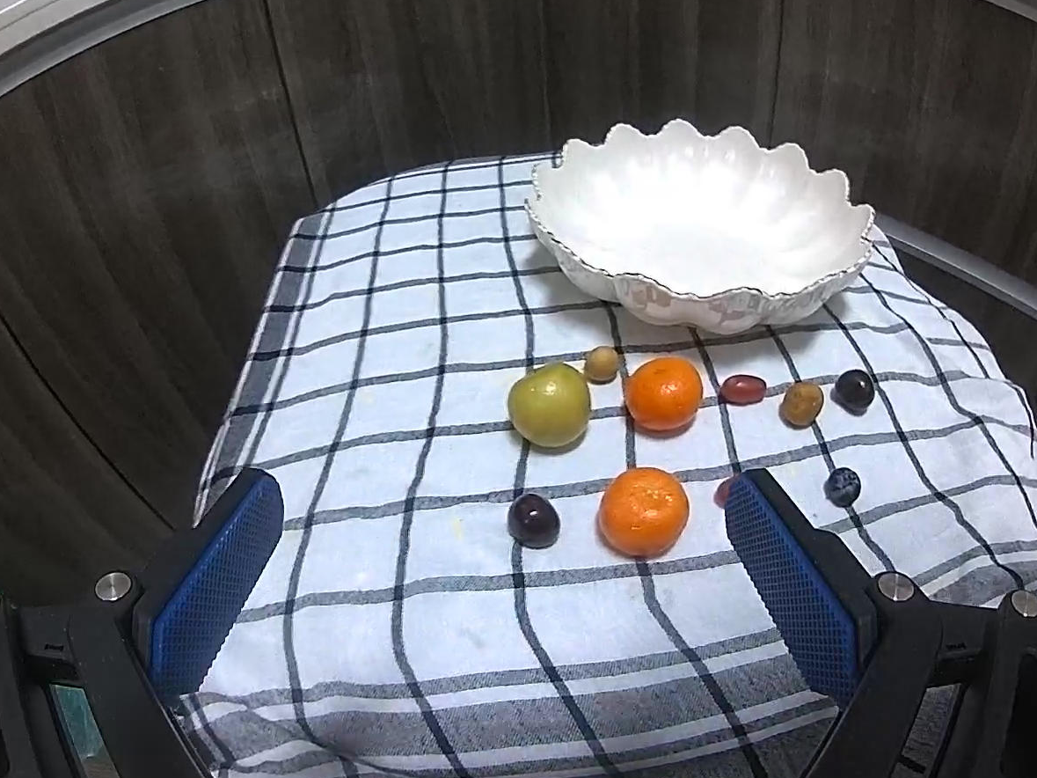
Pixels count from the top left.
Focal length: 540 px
What's the minimum gripper opening that fits around the green apple (cm)? -> 4.7
Say the depth of the checked cloth. (in cm) -> 41.3
Which has the larger depth value, the green apple or the empty white scalloped bowl? -> empty white scalloped bowl
